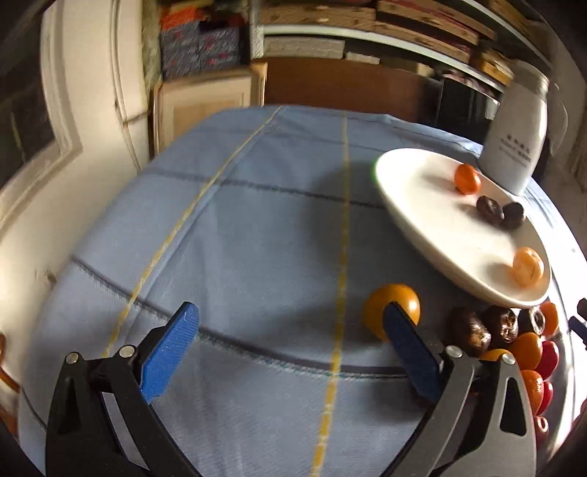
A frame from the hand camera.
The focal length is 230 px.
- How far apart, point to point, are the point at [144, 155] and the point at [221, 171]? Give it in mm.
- Best guess: 1182mm.
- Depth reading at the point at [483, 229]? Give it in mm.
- About 196mm.
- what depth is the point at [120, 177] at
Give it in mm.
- The camera is 921mm from the point at [120, 177].
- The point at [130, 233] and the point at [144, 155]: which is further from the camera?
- The point at [144, 155] sits farther back.
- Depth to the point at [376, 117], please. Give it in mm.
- Estimated at 466mm.
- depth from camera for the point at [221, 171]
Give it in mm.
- About 268mm from the camera.
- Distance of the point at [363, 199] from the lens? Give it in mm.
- Approximately 234mm.
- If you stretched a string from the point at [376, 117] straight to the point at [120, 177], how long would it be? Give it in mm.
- About 1212mm apart.
